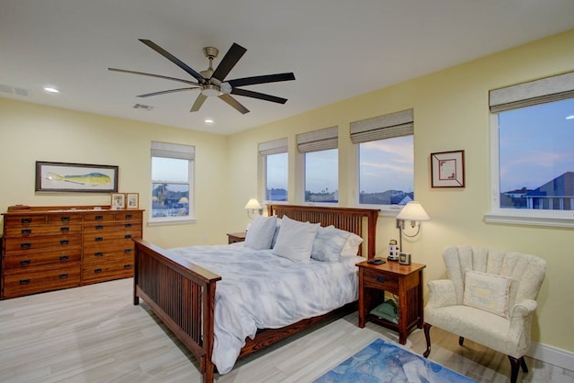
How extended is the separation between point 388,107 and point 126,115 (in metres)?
4.07

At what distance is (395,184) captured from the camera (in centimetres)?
344

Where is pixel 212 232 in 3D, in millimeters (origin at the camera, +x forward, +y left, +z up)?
(5865, 1570, -869)

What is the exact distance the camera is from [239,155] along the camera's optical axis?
5759 mm

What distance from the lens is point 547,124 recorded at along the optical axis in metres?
2.44

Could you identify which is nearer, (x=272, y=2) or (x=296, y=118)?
(x=272, y=2)

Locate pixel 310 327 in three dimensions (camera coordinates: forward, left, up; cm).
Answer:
(287, -24, -140)

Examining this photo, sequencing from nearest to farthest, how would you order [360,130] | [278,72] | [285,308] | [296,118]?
[285,308] < [278,72] < [360,130] < [296,118]

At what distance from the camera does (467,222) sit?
272 cm

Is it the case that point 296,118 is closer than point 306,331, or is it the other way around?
point 306,331

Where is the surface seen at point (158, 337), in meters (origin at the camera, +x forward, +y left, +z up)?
(2.65, 1.23, -1.39)

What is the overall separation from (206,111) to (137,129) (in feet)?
5.05

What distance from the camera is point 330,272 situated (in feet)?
9.41

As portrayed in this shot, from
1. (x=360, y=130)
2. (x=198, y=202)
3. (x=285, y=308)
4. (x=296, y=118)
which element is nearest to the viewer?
(x=285, y=308)

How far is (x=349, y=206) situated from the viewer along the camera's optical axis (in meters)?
3.75

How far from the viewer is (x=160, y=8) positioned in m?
1.96

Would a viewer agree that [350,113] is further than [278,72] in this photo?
Yes

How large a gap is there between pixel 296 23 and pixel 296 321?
8.20 ft

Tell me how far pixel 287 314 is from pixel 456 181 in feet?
6.83

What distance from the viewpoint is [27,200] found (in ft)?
13.1

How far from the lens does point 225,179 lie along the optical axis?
606 cm

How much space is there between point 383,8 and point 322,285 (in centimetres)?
238

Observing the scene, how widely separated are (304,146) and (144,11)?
2794 millimetres
